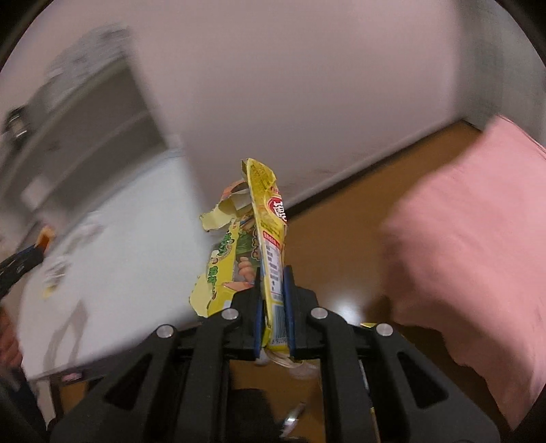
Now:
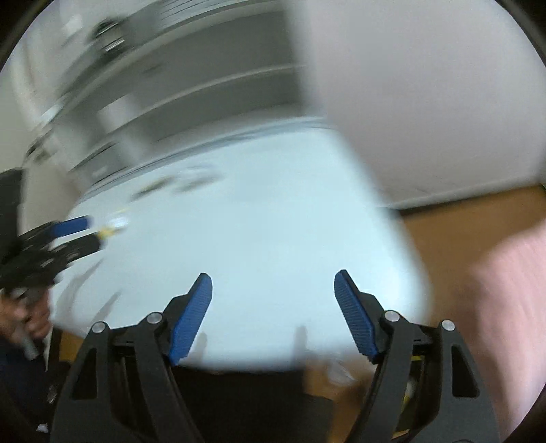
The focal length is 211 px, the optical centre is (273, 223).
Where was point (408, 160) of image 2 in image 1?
[298, 149]
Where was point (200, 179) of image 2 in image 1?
[95, 232]
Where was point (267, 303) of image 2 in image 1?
[125, 305]
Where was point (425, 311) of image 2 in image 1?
[367, 281]
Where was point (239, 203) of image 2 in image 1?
[114, 242]
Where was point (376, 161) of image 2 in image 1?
[265, 162]
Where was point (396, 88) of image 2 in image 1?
[261, 88]
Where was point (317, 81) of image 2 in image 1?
[184, 111]
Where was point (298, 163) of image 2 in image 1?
[151, 196]
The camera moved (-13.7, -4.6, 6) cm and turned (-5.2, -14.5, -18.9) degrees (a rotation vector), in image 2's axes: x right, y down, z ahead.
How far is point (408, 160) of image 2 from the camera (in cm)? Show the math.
Match in image 1: (298, 149)
Lens distortion: too large to triangulate
Estimated depth ≈ 72.8 cm
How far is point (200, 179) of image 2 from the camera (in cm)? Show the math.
Match in image 1: (95, 232)
Lens distortion: too large to triangulate
Estimated depth ≈ 33.3 cm
